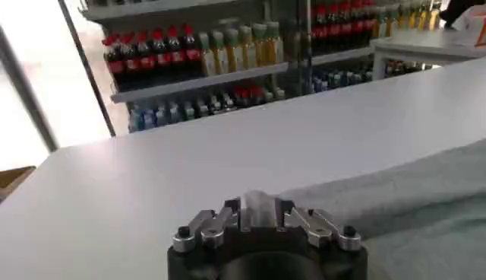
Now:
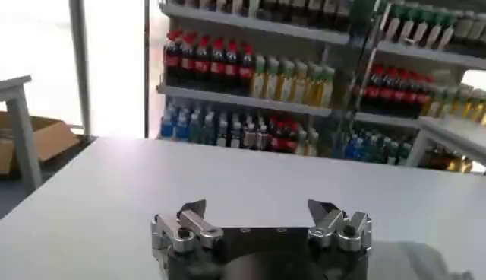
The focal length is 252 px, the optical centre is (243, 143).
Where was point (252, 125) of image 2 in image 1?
[218, 104]
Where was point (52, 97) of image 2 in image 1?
[13, 145]
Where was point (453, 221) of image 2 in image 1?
[405, 114]
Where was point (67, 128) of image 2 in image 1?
hidden
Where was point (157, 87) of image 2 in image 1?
[112, 97]
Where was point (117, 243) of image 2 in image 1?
[86, 233]
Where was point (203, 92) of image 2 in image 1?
[158, 87]
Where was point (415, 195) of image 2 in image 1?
[370, 104]
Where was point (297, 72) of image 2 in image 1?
[243, 37]
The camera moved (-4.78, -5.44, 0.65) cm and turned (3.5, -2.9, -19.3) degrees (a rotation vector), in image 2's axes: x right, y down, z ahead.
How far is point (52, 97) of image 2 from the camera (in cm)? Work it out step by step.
Same point in image 1: (13, 145)
Lens distortion: small
Without the rotation = (13, 145) rotated by (-3.5, 2.9, 19.3) degrees = (46, 89)
Shift in y = 89 - 97 = -8 px, too small to triangulate
Depth ≈ 183.6 cm
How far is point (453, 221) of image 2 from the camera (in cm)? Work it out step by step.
Same point in image 1: (405, 114)
Lens distortion: small
Without the rotation = (405, 114) rotated by (-3.5, 2.9, 19.3) degrees = (422, 188)
Shift in y = 188 - 221 = -33 px
Pixels from centre = 188 - 143 = 45 px
Depth = (focal length · move down - pixels from centre · move ahead) / shift = (252 · (-5.44) - 45 · 0.65) / (-33) = (-1370.88 - 29.25) / (-33) = -1400.13 / (-33) = 42.4 cm
